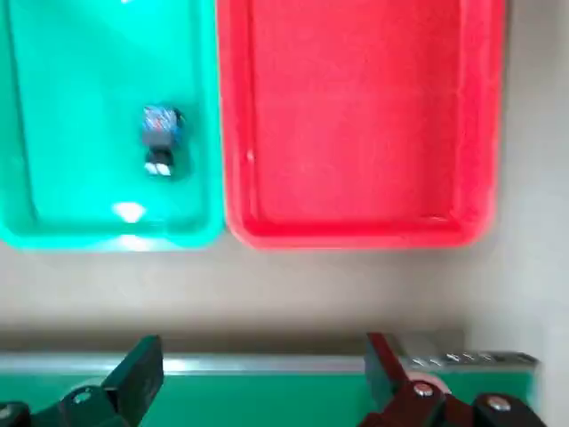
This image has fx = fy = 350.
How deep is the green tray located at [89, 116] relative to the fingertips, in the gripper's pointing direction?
23.9 centimeters
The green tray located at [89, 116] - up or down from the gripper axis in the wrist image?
up
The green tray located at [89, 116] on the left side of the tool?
yes
